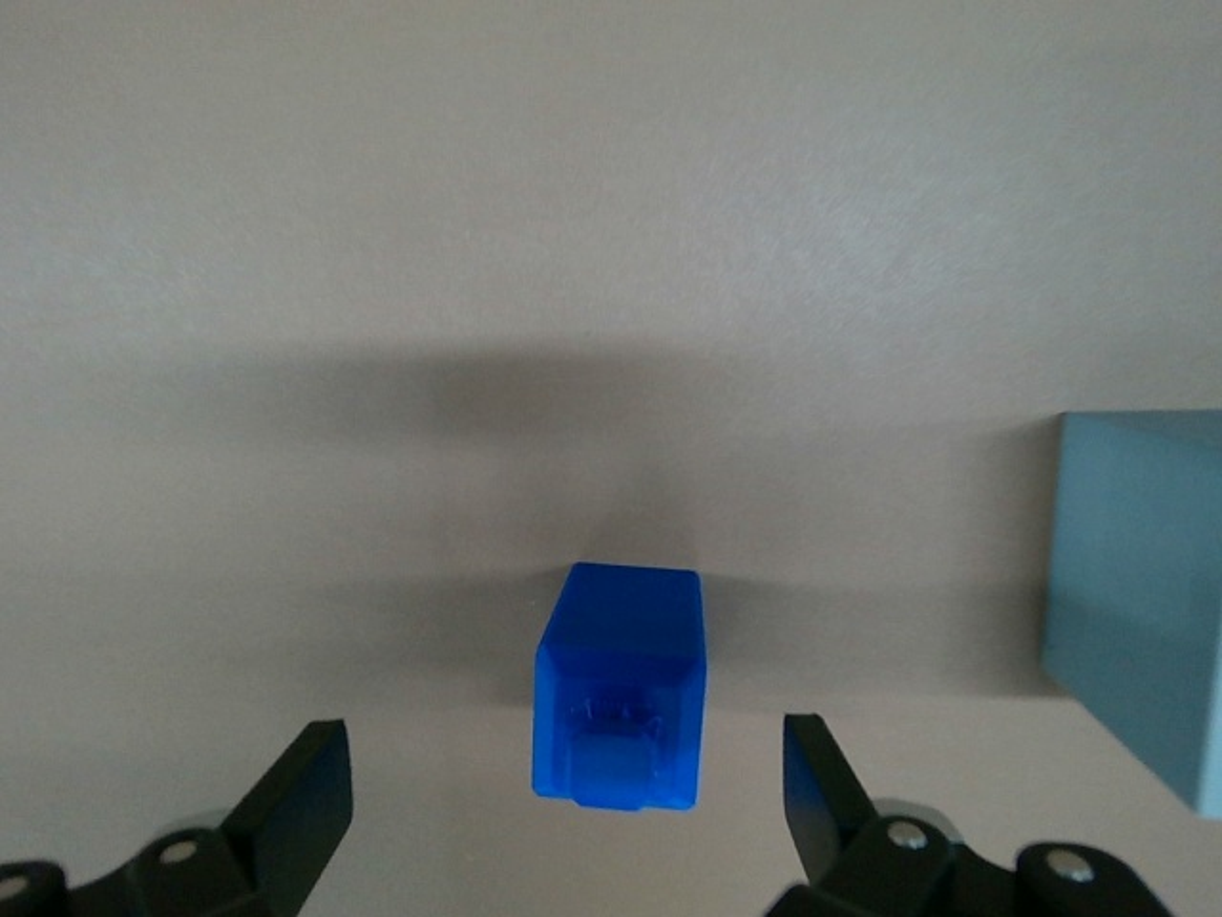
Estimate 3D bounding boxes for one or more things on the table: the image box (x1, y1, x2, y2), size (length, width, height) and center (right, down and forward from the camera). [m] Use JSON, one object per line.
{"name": "blue block", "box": [533, 564, 706, 810], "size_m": [0.043, 0.042, 0.082], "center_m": [0.004, 0.062, 0.223]}

